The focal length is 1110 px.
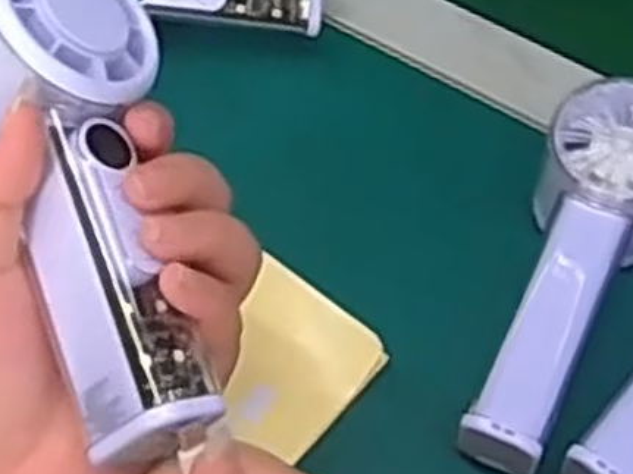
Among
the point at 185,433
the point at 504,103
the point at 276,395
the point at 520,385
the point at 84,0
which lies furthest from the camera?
the point at 504,103

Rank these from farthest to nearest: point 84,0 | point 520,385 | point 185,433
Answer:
point 520,385, point 84,0, point 185,433

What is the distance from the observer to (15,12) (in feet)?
1.04

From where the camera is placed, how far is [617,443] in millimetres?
377

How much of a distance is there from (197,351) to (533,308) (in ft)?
0.46

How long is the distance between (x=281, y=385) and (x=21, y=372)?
0.422 ft

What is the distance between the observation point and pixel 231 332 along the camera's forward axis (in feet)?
1.08

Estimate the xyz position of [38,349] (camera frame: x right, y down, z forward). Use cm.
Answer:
(-8.1, 3.3, 32.4)

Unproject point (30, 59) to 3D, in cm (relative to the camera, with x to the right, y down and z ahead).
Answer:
(-8.1, -5.0, 31.6)

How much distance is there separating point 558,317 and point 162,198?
16.0 centimetres

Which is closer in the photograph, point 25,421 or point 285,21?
point 25,421

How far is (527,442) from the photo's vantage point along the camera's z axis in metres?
0.38

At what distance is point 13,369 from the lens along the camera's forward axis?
12.65 inches

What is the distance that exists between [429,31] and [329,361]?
18.3 cm

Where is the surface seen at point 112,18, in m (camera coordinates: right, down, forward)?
(-0.062, -0.066, 0.338)

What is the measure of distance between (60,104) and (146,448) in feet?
0.34

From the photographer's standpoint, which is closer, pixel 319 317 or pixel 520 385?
pixel 520 385

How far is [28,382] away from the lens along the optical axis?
12.70 inches

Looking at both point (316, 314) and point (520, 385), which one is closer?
point (520, 385)

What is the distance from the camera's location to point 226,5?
49.3cm

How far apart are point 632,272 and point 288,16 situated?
0.618 feet

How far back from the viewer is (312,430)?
41.8 centimetres

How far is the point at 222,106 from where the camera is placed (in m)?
0.58
